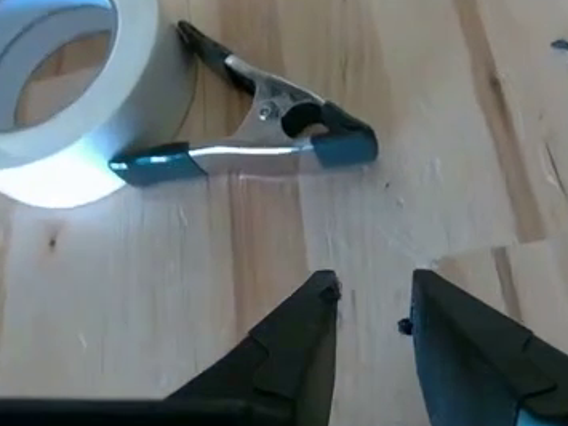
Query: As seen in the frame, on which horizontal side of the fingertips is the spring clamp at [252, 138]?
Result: Left.
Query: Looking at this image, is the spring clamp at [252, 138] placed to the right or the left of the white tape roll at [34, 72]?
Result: Right.
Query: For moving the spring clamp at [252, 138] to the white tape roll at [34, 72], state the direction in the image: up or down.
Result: Up.
